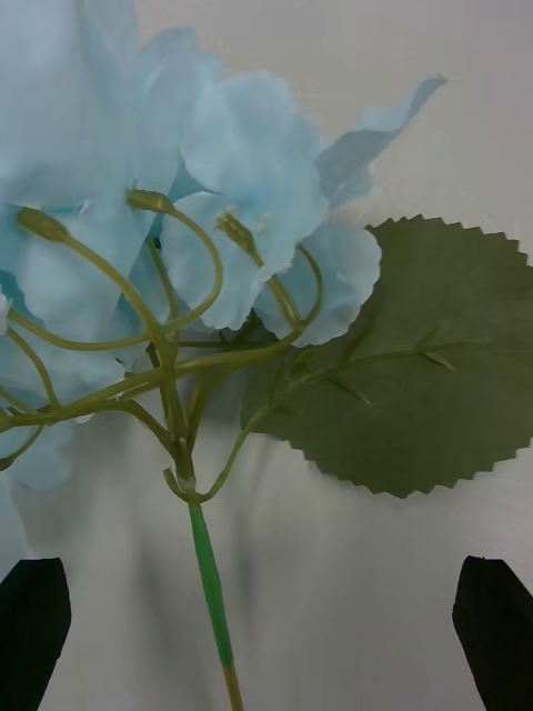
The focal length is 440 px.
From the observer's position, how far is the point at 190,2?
0.16 m

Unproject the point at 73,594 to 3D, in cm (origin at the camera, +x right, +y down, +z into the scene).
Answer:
(-6.4, 8.0, 14.4)

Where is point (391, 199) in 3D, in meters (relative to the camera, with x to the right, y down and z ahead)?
(0.047, -0.058, 0.159)

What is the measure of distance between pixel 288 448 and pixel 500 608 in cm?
7.9

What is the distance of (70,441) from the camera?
0.475ft

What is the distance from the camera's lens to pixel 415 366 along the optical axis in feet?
0.49

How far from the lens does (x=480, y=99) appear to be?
16.4 cm

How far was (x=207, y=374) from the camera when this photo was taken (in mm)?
149

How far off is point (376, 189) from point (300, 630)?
0.16 metres

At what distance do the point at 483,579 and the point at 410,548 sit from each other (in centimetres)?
6.7

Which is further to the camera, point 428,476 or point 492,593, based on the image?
point 428,476

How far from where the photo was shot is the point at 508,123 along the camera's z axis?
0.540ft

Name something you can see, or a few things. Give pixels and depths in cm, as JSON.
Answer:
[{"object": "green stem", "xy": [211, 600], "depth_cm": 14.7}]

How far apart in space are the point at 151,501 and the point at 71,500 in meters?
0.03

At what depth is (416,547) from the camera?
15.5 cm

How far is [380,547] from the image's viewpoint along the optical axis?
0.15 metres

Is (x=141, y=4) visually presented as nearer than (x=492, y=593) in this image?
No

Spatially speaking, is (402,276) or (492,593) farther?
(402,276)
